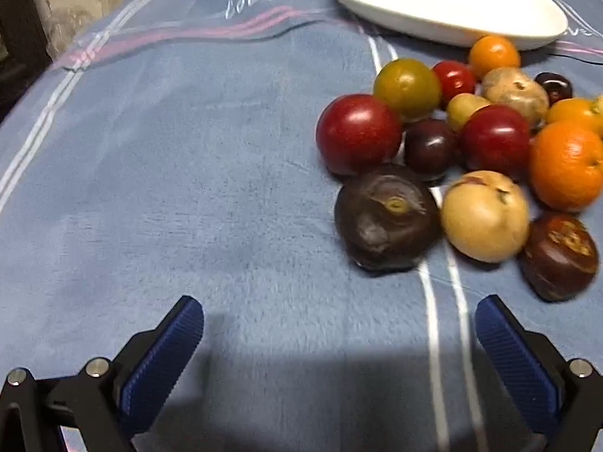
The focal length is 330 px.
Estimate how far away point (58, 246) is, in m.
0.143
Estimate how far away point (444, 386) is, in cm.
10.4
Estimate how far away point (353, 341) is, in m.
0.118
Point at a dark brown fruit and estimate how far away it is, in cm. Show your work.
Pixel: (387, 218)
Endpoints: (368, 172), (408, 269)
Size in the image = √((408 - 368)² + (269 - 172)²) = 105 px
Physical size ≈ 4.3 cm
Depth = focal length × physical size / size in the image = 330 × 4.3 / 105 = 13.5 cm
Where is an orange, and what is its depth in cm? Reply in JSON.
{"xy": [569, 157], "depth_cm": 12.7}
